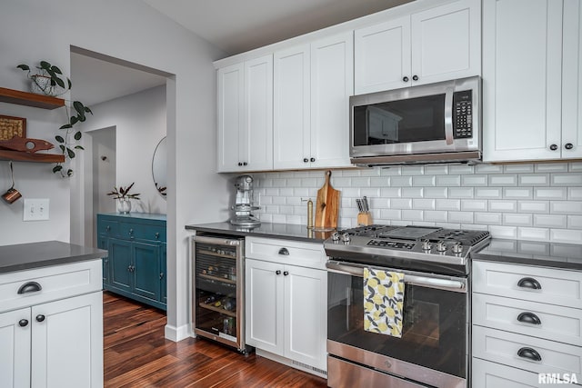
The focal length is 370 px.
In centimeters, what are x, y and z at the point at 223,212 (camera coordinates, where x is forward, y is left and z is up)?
(345, 63, -17)

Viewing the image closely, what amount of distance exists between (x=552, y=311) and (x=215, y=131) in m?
2.75

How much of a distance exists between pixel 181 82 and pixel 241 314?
1.93 meters

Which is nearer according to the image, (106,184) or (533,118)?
(533,118)

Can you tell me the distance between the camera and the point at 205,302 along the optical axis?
3023 mm

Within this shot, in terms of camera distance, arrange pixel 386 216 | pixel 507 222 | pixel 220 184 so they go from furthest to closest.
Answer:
pixel 220 184 → pixel 386 216 → pixel 507 222

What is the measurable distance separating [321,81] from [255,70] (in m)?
0.68

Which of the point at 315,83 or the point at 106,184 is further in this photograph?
the point at 106,184

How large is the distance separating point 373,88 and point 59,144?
2007 millimetres

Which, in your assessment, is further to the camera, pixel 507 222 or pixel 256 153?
pixel 256 153

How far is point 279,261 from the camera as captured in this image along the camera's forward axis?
253 cm

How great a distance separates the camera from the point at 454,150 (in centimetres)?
205

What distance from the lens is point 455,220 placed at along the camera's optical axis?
242cm

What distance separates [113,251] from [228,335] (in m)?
2.15

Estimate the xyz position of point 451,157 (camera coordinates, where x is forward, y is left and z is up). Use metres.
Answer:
(2.07, -0.90, 0.20)

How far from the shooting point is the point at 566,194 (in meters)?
2.08

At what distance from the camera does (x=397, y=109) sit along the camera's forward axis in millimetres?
2244

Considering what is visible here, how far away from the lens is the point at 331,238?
221cm

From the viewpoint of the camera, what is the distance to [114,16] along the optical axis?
8.61 ft

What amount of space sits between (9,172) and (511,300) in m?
2.69

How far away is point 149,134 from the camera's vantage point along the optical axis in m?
4.61

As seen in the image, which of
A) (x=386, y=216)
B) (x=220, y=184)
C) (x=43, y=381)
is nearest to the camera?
(x=43, y=381)

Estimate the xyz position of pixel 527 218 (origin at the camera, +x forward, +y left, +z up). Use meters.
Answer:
(2.19, -1.40, -0.14)
